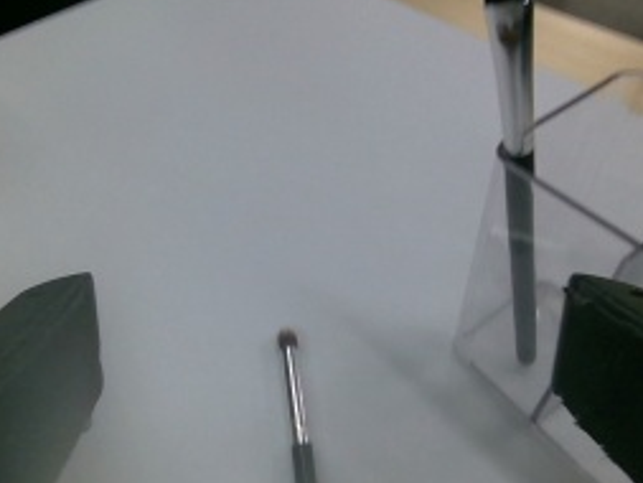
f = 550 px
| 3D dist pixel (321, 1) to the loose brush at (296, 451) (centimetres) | 34.8 |
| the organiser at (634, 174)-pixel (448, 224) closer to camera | organiser at (634, 174) |
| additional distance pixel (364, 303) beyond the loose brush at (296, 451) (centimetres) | 4.8 |
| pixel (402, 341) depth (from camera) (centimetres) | 23.0 |
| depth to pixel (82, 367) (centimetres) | 8.3 |
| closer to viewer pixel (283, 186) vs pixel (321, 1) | pixel (283, 186) |
